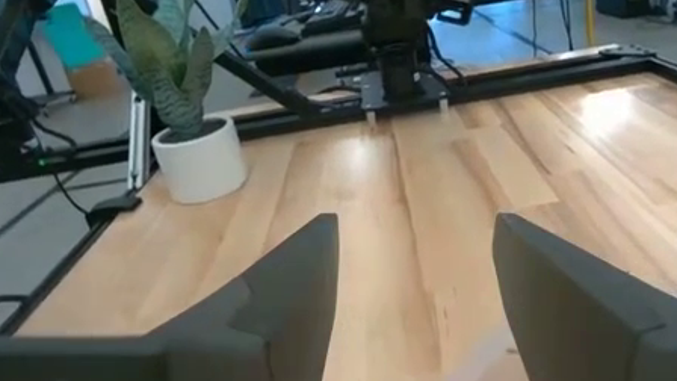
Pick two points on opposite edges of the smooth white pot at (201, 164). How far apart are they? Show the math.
Physical size ≈ 8.8 cm
Opposite edges: (163, 173), (239, 147)
Apparent size = √((239 - 163)² + (173 - 147)²) = 80 px
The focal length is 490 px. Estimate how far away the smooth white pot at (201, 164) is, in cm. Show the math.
Depth = focal length × physical size / apparent size = 490 × 8.8 / 80 = 53.9 cm
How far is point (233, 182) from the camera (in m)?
0.571
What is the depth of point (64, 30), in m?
4.032
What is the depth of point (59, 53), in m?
4.036
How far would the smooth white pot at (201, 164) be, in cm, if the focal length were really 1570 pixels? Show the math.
Depth = focal length × physical size / apparent size = 1570 × 8.8 / 80 = 172.7 cm
